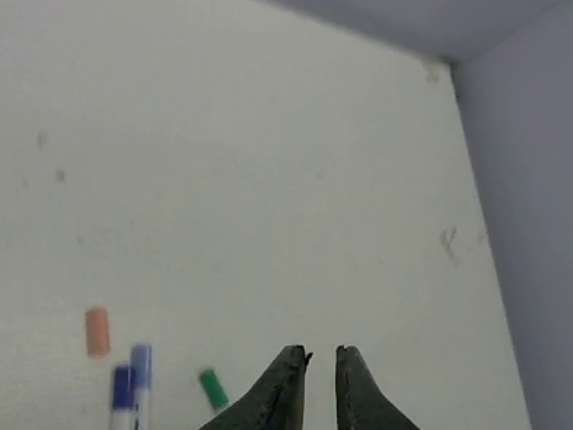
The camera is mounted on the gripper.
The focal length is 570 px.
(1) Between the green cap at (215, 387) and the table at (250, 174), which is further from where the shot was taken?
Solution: My answer is the table.
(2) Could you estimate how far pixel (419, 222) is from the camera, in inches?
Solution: Roughly 25.9 in.
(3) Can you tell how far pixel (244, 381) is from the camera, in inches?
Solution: 17.9 in or so.
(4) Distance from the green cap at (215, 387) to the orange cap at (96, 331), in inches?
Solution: Around 3.8 in.
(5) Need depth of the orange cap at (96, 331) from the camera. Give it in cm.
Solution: Close to 39.5 cm.
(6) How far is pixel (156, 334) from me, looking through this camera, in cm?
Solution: It's roughly 42.6 cm from the lens.
